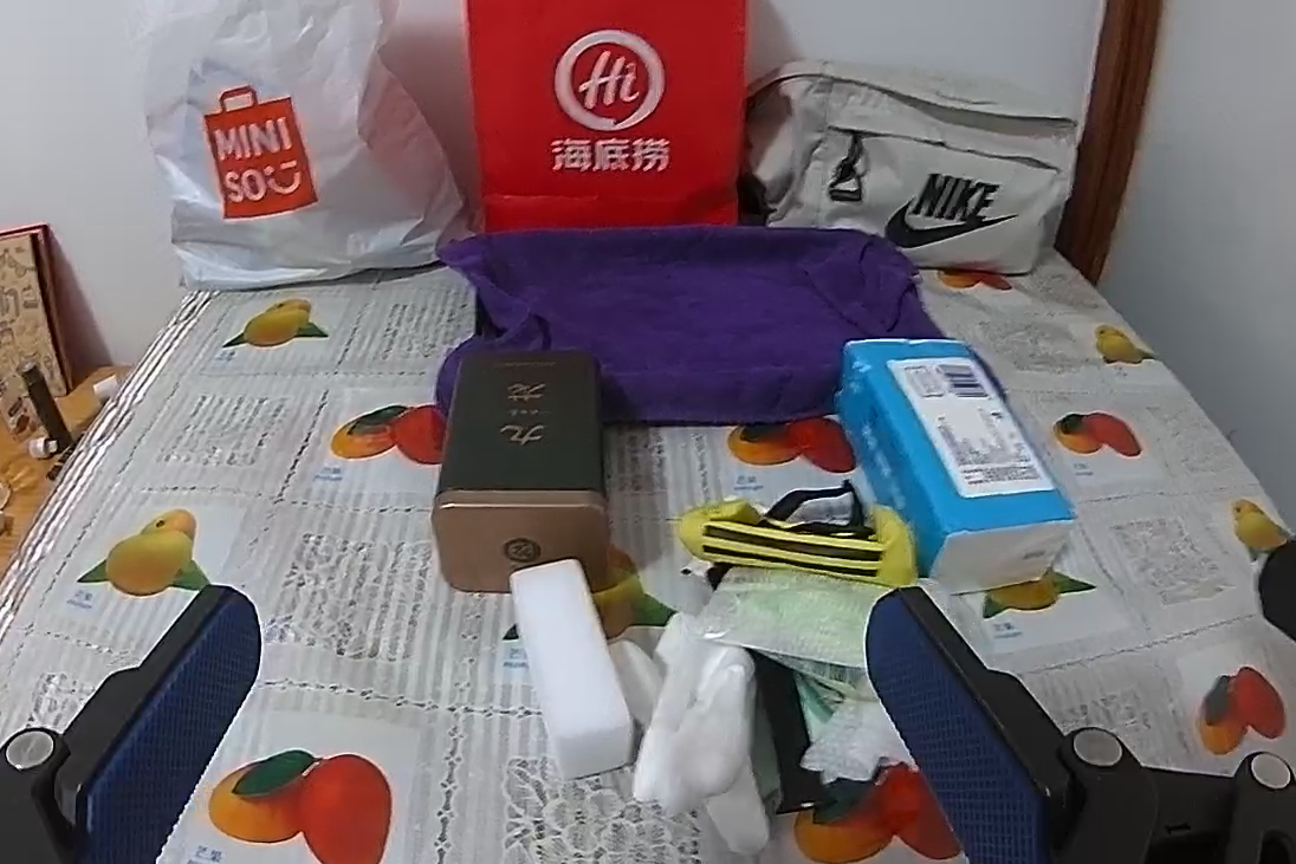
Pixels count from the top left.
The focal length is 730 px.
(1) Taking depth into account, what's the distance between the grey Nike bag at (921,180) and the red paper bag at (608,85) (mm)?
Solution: 291 mm.
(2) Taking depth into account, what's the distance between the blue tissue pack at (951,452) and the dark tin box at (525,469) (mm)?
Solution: 221 mm.
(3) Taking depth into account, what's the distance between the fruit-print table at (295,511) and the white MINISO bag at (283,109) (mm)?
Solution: 290 mm.
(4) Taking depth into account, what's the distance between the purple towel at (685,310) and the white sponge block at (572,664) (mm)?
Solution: 348 mm.
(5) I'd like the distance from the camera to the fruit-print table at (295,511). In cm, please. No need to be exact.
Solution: 39 cm.
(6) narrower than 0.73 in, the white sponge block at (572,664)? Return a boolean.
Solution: False
